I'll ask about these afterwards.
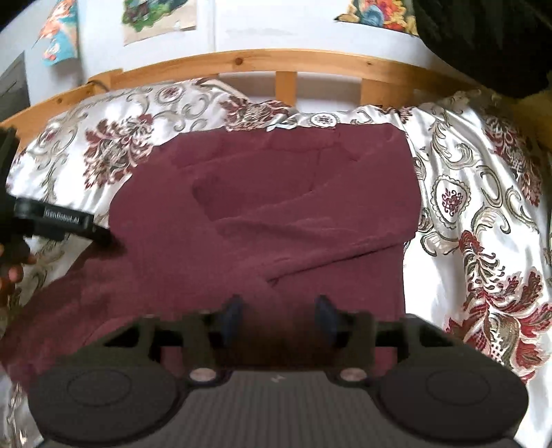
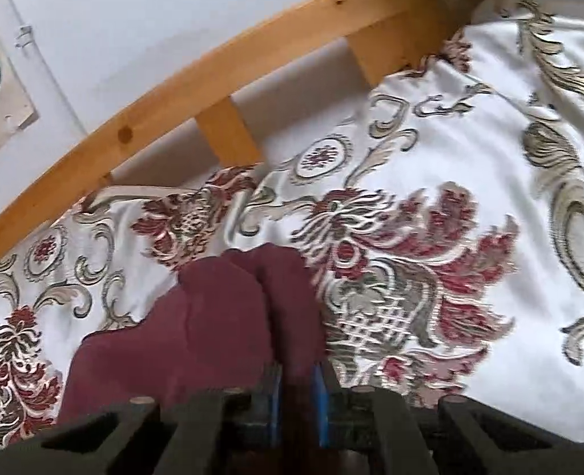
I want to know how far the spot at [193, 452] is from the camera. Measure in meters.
0.065 m
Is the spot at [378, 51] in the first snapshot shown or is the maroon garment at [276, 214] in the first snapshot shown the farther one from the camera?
the spot at [378, 51] in the first snapshot shown
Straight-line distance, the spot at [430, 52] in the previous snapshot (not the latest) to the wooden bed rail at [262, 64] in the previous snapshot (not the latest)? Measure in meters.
0.399 m
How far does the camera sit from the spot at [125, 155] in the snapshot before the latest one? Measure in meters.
0.369 m
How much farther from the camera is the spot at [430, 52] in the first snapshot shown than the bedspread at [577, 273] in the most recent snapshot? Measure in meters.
0.247 m
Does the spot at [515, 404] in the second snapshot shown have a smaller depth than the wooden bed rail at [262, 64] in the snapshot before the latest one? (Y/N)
Y
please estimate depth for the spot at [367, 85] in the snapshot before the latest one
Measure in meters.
0.451 m
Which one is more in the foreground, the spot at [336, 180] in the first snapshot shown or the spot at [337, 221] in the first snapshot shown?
the spot at [337, 221] in the first snapshot shown
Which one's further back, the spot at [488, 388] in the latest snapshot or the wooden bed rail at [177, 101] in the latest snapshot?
the wooden bed rail at [177, 101] in the latest snapshot
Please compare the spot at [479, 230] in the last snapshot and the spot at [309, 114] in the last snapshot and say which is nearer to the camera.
the spot at [479, 230] in the last snapshot
